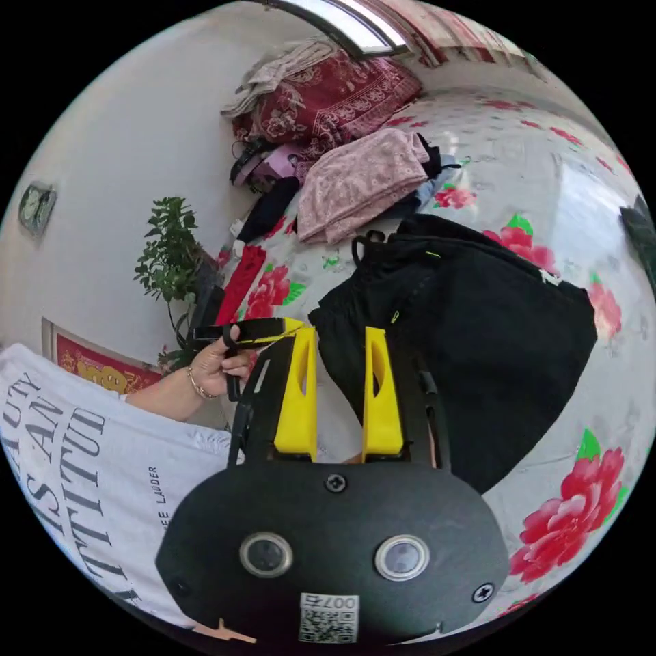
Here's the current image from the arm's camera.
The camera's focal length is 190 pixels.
<question>For the log: distance between the point at (207, 282) and the pink floral cloth at (361, 181)?
A. 667 millimetres
B. 1000 millimetres
C. 1499 millimetres</question>
<answer>A. 667 millimetres</answer>
<question>Say the depth of the pink floral cloth at (361, 181).
A. 844 millimetres
B. 603 millimetres
C. 430 millimetres
D. 307 millimetres</question>
<answer>D. 307 millimetres</answer>
<question>When you look at this picture and think about how far things are from the camera, which would you say is nearer, the point at (383, 220) or the point at (468, 250)?
A. the point at (383, 220)
B. the point at (468, 250)</question>
<answer>B. the point at (468, 250)</answer>
<question>Estimate the distance that separates the black shorts at (463, 329) and the point at (463, 413).
A. 33 millimetres
B. 93 millimetres
C. 158 millimetres
D. 55 millimetres</question>
<answer>B. 93 millimetres</answer>
<question>Could you estimate how far the point at (367, 320) is from the camera?
A. 128 millimetres
B. 271 millimetres</question>
<answer>B. 271 millimetres</answer>
<question>From this vantage point, how far off is the point at (463, 413)?
A. 167 millimetres
B. 102 millimetres</question>
<answer>A. 167 millimetres</answer>
<question>Checking: how far is the black shorts at (463, 329) from my camera right now?
A. 185 millimetres
B. 441 millimetres
C. 680 millimetres
D. 286 millimetres</question>
<answer>A. 185 millimetres</answer>
